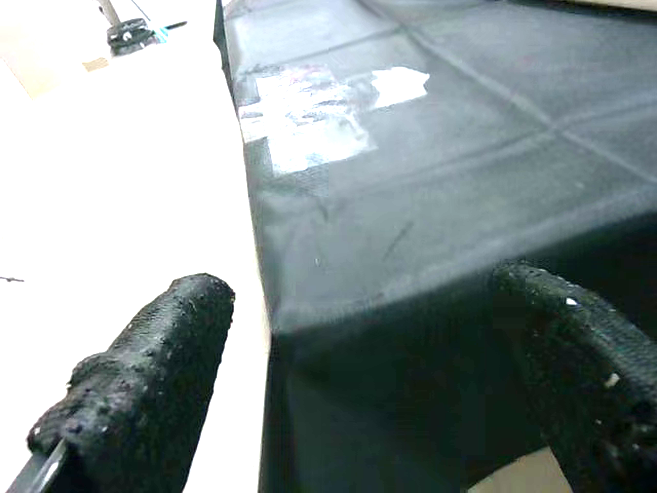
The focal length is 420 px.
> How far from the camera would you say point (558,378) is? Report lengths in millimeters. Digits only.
74
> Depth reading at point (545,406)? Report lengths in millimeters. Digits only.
72
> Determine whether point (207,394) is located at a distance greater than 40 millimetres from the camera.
Yes
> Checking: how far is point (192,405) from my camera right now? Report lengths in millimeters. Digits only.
76
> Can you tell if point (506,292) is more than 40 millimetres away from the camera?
Yes
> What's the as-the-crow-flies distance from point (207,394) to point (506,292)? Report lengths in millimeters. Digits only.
66
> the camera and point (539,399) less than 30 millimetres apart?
No
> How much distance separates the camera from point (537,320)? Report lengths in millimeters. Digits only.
78
